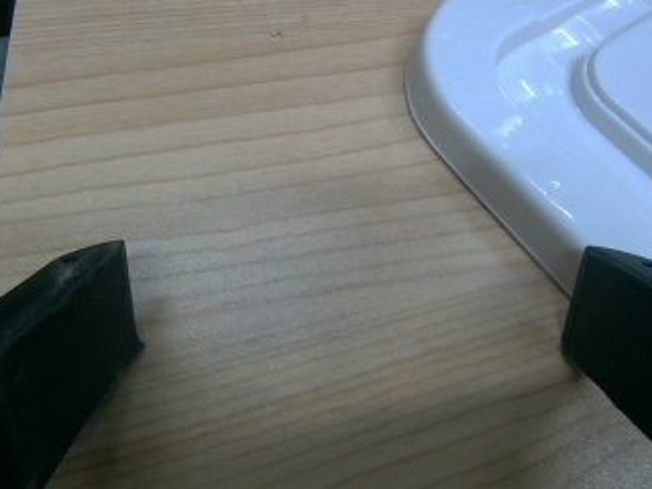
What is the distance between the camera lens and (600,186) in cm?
10.4

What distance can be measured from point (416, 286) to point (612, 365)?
41 millimetres

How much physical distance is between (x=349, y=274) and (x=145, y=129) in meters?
0.070

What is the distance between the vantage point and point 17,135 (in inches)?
4.66

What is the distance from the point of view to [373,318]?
0.334 ft

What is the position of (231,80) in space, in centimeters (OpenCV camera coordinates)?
(-2.8, -4.8, 12.9)

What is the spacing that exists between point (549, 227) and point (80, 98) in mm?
129

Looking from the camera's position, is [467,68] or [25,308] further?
[467,68]

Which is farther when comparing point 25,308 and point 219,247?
point 219,247

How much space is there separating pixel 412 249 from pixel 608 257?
0.137ft

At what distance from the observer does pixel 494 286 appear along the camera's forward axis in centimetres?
10.6

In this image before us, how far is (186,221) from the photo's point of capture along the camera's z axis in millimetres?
110

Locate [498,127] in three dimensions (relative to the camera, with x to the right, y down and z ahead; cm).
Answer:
(4.1, -2.8, 10.8)

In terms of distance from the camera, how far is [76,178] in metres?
0.114

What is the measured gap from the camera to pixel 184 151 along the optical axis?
11.8 cm

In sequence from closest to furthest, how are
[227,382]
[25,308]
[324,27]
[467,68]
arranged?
[25,308]
[227,382]
[467,68]
[324,27]

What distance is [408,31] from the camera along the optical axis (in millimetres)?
140
